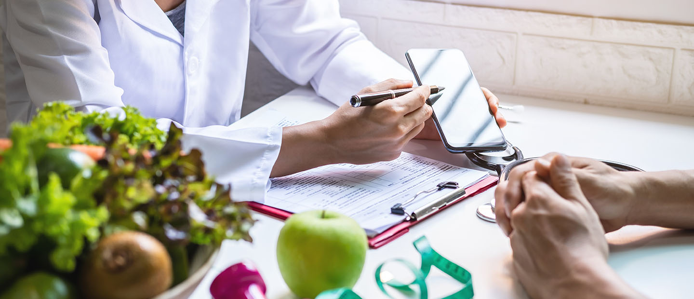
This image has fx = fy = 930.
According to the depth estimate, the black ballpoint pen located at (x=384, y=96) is 1053mm from the camera.
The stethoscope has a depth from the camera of 1021mm.
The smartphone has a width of 66mm.
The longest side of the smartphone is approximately 145mm.
